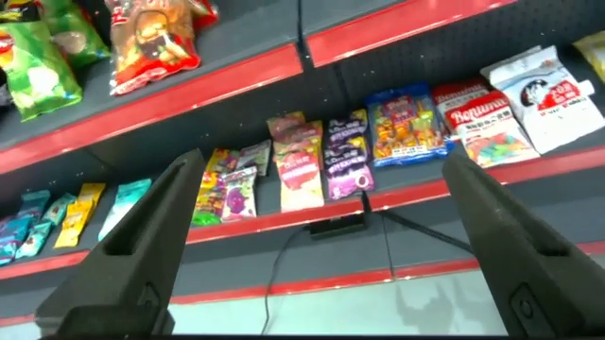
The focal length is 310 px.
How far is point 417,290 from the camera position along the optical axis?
1016mm

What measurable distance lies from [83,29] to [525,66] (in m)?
0.953

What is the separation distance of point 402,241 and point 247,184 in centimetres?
55.1

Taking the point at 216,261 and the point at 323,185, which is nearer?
the point at 323,185

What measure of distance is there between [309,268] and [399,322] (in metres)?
0.332

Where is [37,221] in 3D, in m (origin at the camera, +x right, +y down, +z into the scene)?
(-0.958, 0.159, 1.124)

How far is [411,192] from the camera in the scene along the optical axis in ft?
2.270

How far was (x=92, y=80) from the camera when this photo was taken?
0.618 metres

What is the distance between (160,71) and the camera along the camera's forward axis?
1.594 ft

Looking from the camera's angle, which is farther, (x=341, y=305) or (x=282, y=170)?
(x=341, y=305)

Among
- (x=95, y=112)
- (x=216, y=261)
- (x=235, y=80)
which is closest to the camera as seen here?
(x=235, y=80)

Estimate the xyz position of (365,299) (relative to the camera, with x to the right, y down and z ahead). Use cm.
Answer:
(21.4, 41.5, 105.3)

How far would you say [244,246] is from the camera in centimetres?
122.3

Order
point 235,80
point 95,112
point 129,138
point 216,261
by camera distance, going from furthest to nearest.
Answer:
1. point 216,261
2. point 129,138
3. point 95,112
4. point 235,80

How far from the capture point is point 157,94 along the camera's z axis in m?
0.476

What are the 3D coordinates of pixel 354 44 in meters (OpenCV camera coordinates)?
(0.066, -0.169, 0.395)

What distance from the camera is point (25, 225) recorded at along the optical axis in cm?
110.8

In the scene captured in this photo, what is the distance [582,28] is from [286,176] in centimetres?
76.7

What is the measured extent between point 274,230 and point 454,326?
672 mm

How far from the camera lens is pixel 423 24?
1.219 ft

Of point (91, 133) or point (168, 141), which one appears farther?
point (168, 141)

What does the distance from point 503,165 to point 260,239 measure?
0.856 meters

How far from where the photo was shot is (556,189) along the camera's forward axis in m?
0.953
